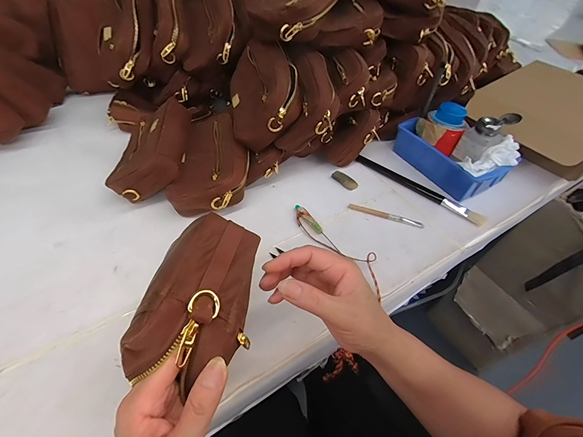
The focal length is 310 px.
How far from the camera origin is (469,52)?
0.604 meters

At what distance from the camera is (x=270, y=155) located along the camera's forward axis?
525mm

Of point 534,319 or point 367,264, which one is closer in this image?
point 367,264

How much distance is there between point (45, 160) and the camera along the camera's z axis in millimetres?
554

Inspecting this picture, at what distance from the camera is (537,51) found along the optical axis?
104.7 centimetres

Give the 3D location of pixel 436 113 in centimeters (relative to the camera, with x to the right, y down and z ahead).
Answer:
(29.4, -21.3, 62.0)

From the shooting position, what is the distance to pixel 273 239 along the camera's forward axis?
19.30 inches

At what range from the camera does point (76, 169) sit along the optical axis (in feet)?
1.775

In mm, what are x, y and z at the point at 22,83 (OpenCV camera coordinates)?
(-517, -260, 589)

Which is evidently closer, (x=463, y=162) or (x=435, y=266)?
(x=435, y=266)

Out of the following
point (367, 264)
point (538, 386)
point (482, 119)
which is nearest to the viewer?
point (367, 264)

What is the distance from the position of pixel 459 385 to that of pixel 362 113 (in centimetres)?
44.5

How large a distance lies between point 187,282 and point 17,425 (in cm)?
28.3

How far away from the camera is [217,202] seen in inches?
18.96

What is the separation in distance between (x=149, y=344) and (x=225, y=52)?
0.528m

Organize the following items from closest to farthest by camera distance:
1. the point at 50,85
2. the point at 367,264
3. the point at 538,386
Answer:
the point at 367,264 < the point at 50,85 < the point at 538,386

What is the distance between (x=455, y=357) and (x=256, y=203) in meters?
1.057

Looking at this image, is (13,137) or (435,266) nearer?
(435,266)

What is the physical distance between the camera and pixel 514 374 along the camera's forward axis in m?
1.062

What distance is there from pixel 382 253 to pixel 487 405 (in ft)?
0.735

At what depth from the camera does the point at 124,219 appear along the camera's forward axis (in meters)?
0.487

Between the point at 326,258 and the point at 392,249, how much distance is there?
0.806 feet

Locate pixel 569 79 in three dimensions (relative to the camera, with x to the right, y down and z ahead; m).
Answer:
(0.701, -0.353, 0.773)
